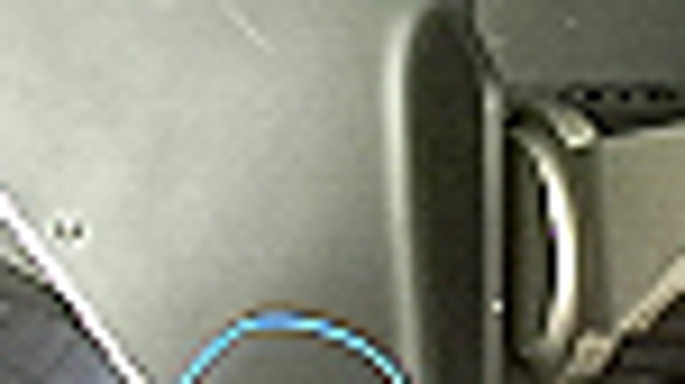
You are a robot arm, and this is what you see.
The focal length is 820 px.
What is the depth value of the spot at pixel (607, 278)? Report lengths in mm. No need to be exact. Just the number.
306
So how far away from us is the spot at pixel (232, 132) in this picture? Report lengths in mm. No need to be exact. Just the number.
386
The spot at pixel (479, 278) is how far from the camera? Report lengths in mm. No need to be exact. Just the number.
364
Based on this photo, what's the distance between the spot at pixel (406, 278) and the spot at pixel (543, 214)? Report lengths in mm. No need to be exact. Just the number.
82
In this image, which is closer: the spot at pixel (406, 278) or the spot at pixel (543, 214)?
spot at pixel (543, 214)
